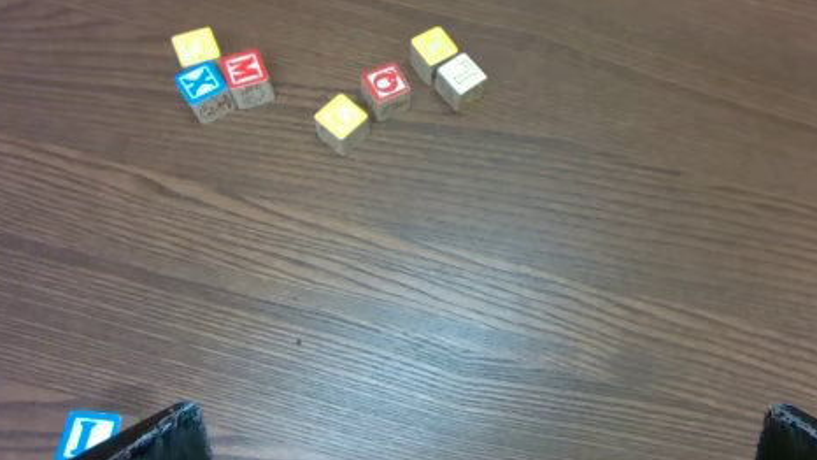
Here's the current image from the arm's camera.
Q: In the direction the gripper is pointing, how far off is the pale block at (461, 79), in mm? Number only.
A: 395
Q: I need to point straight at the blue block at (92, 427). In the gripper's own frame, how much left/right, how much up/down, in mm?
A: left by 235, down by 180
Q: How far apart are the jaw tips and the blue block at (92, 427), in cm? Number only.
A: 34.9
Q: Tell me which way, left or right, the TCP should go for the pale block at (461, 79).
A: left
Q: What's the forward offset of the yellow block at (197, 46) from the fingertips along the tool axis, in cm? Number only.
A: 38.3
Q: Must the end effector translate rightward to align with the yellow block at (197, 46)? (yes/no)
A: No
